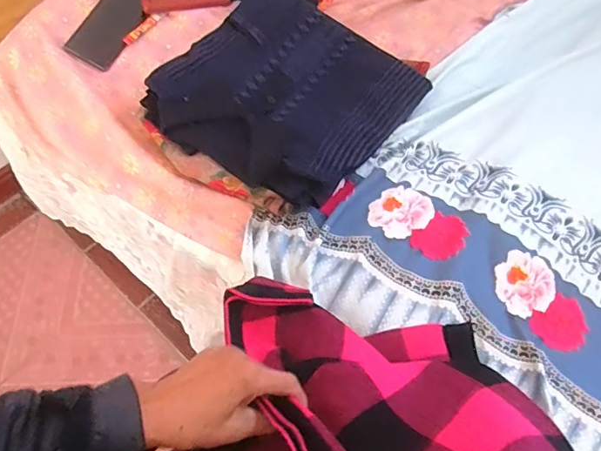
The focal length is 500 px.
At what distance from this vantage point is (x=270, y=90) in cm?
74.8

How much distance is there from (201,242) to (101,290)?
1.810 feet

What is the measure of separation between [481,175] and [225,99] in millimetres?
379

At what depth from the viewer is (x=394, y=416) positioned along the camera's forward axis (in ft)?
1.547

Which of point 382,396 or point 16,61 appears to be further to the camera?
point 16,61

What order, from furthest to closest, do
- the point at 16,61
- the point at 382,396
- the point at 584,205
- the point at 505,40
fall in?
the point at 505,40 → the point at 16,61 → the point at 584,205 → the point at 382,396

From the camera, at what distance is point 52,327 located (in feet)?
3.524

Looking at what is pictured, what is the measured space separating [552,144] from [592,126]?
8.8cm

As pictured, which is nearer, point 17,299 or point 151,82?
point 151,82

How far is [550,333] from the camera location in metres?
0.642

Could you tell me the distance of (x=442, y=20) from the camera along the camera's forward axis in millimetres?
900

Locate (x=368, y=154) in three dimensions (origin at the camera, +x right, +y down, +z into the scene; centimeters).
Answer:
(9.9, -10.3, 73.2)

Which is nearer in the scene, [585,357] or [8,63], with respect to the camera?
[585,357]

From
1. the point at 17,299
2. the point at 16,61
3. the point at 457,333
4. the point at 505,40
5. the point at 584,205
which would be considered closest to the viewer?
the point at 457,333

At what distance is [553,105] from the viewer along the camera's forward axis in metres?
0.779

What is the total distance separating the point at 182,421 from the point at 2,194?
1.010 metres

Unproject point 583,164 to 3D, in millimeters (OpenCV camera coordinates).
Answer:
(408, -87, 740)

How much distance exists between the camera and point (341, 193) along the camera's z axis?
2.337ft

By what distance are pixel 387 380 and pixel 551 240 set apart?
12.62 inches

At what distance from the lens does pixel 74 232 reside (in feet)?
3.801

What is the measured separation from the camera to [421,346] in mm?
590

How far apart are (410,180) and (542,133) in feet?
0.703

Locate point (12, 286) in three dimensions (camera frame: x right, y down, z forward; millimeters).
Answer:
(-640, 137, 1099)
